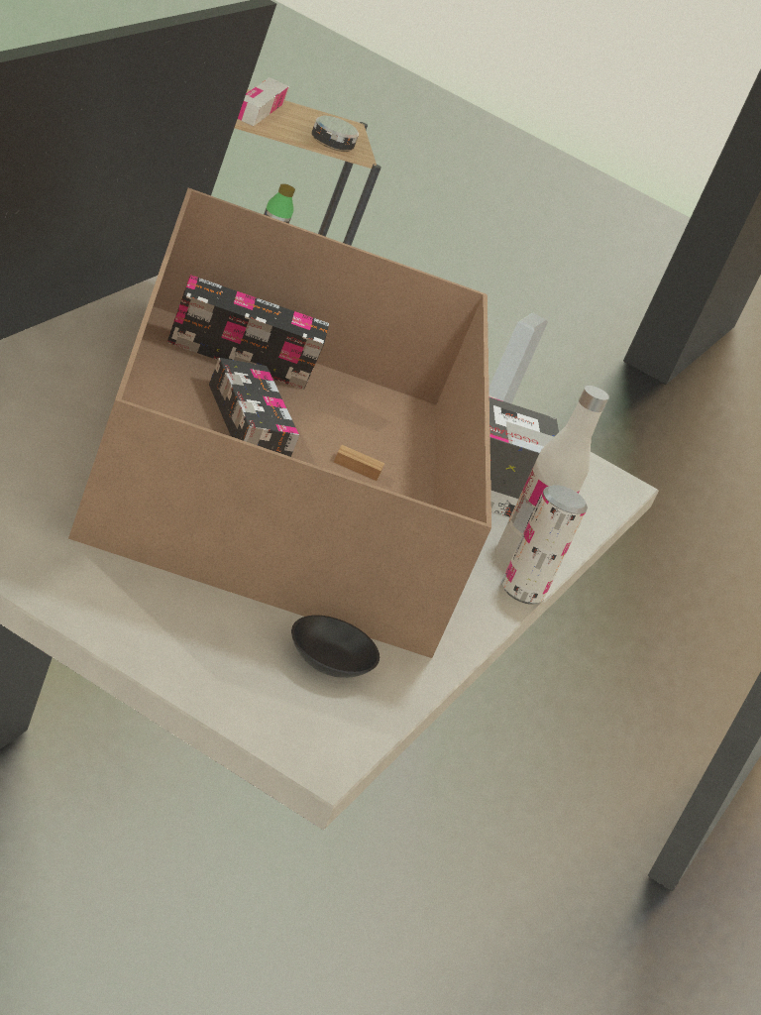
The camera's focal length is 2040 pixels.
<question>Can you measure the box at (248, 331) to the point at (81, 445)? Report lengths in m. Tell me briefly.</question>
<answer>About 0.33 metres, straight-line.</answer>
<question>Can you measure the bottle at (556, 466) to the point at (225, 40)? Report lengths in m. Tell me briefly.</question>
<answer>About 0.76 metres, straight-line.</answer>
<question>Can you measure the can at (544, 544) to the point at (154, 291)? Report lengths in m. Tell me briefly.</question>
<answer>About 0.52 metres, straight-line.</answer>
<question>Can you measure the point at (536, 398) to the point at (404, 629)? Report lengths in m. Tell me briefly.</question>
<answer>About 3.05 metres, straight-line.</answer>
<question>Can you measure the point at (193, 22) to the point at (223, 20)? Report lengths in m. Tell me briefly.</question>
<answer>About 0.08 metres, straight-line.</answer>
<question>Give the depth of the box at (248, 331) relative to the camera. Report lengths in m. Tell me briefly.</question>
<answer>Close to 2.51 metres.</answer>
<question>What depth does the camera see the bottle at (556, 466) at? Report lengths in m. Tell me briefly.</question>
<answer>2.32 metres.</answer>
